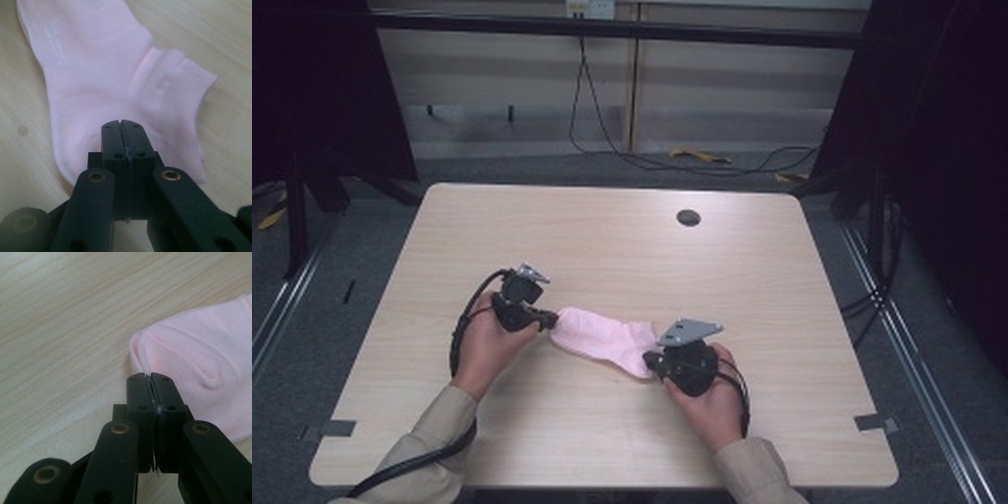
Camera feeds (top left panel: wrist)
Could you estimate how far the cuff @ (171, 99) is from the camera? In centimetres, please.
10.8 centimetres.

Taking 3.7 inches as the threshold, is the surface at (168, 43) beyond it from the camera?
Yes.

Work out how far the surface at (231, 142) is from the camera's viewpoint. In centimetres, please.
13.5 centimetres.

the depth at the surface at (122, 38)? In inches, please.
6.1 inches.

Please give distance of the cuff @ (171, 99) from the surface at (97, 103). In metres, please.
0.036 metres.

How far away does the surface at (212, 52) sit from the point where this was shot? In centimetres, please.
17.0 centimetres.

